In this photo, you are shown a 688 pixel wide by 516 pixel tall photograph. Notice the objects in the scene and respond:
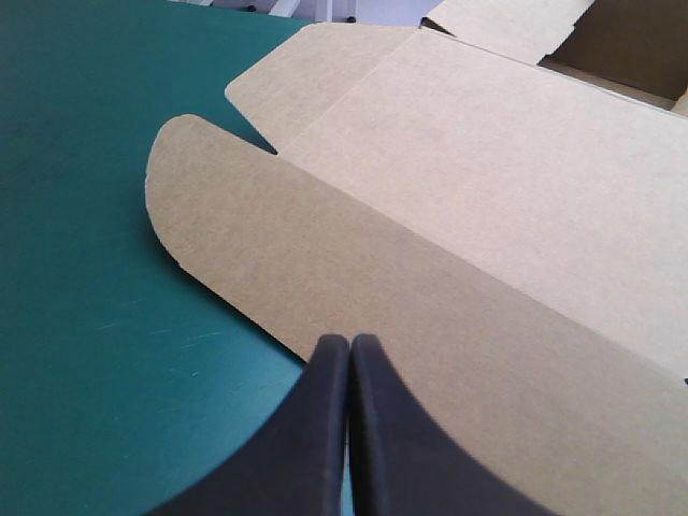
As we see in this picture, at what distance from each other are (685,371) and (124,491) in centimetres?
28.4

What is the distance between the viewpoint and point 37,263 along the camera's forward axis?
33.6 cm

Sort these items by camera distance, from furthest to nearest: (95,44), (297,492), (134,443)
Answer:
(95,44)
(134,443)
(297,492)

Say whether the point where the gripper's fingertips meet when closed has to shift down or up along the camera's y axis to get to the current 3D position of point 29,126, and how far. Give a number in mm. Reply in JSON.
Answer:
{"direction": "up", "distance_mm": 120}

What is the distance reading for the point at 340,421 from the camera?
85 mm

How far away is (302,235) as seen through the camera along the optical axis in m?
0.333

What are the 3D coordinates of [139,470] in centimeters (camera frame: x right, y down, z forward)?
(-9.3, 10.9, 24.5)

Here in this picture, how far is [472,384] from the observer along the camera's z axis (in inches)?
10.71

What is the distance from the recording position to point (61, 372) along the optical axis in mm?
281

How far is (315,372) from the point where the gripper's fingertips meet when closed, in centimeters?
2.6

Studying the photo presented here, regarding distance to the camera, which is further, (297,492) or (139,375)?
(139,375)

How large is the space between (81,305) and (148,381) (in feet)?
0.234

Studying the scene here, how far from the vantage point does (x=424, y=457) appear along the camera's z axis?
0.239 feet

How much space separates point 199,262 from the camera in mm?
332

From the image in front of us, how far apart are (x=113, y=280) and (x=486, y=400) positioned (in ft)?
0.748

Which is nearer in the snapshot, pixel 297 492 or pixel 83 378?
pixel 297 492

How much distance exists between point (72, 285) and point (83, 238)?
0.135 ft

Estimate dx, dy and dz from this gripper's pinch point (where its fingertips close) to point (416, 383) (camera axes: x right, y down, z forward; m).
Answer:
(0.037, 0.045, 0.150)

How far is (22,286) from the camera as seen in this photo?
1.058ft

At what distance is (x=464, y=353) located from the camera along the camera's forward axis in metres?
0.283

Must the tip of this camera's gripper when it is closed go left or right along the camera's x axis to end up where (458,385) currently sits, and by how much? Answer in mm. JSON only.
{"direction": "right", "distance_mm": 58}

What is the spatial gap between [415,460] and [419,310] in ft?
0.757

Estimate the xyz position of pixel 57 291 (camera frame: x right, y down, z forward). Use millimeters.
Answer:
(-170, 35, 320)

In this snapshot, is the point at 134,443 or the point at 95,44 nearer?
the point at 134,443

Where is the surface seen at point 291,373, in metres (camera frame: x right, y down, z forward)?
(-0.027, 0.075, 0.283)

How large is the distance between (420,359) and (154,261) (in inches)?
7.04

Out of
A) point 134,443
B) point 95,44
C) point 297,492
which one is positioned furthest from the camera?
point 95,44
